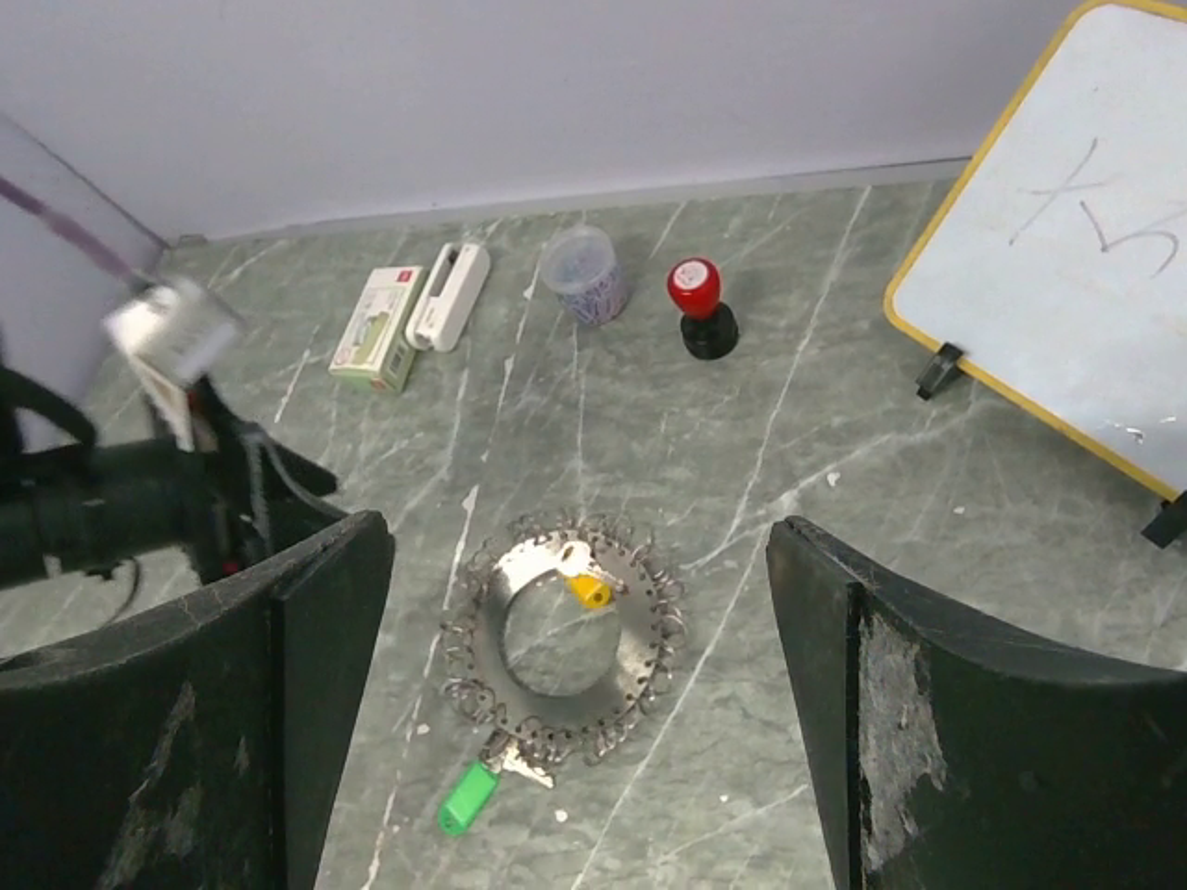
[request] If the red-capped knob at column 694, row 282 stays put, which way does the green key at column 475, row 787 go to reach it, right or left?
[reply] right
[request] If the whiteboard at column 1048, row 267 stays put, which way does the green key at column 475, row 787 go to reach it, right or left?
[reply] right
[request] When the green key at column 475, row 787 is moved to the red-capped knob at column 694, row 282, is the motion up or down in the image?
[reply] up
[request] Can you confirm whether the red-capped knob at column 694, row 282 is narrower than 8.1 cm? True or false?
[reply] true
[request] If the green key at column 475, row 787 were slid to the whiteboard at column 1048, row 267, which way would it move in the image, down or up?
[reply] up
